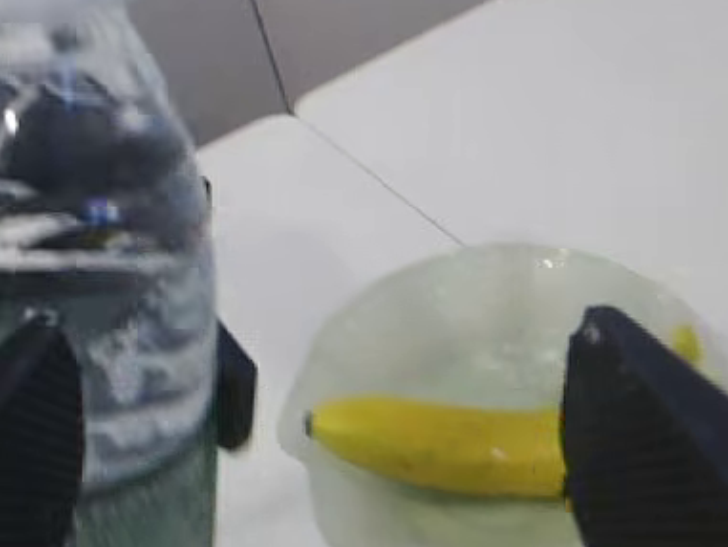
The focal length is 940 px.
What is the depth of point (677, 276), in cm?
57.5
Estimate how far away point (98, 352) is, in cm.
16.6
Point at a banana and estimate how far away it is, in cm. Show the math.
Pixel: (428, 444)
Edge pixels: (432, 488), (439, 404)
Size in pixels = sqrt((439 - 432)^2 + (488 - 404)^2) = 84 px
True size: about 4.0 cm
Depth = focal length * true size / size in pixels = 940 * 4.0 / 84 = 44.8 cm
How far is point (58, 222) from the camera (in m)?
0.163
